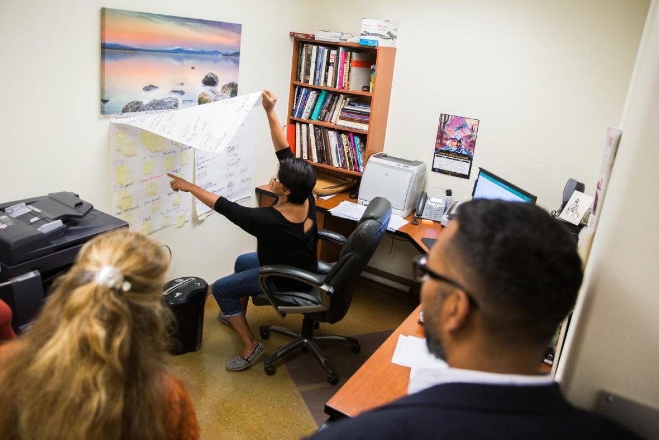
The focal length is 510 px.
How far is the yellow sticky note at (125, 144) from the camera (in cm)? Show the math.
Edge pixels: (125, 132), (125, 157)
True size: about 12.2 cm
Apparent size = 157 - 132 = 25 px
Depth = focal length * true size / apparent size = 510 * 12.2 / 25 = 248.9 cm
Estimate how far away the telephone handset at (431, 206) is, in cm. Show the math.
Edge pixels: (416, 203), (452, 203)
True size: about 24.5 cm
Apparent size = 452 - 416 = 36 px
Depth = focal length * true size / apparent size = 510 * 24.5 / 36 = 347.1 cm
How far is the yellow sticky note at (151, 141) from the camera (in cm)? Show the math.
Edge pixels: (140, 138), (165, 147)
True size: about 13.9 cm
Apparent size = sqrt((165 - 140)^2 + (147 - 138)^2) = 27 px
Depth = focal length * true size / apparent size = 510 * 13.9 / 27 = 262.6 cm
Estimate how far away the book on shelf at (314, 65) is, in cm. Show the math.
Edge pixels: (315, 45), (311, 84)
True size: about 28.3 cm
Apparent size = sqrt((315 - 311)^2 + (84 - 45)^2) = 39 px
Depth = focal length * true size / apparent size = 510 * 28.3 / 39 = 370.1 cm
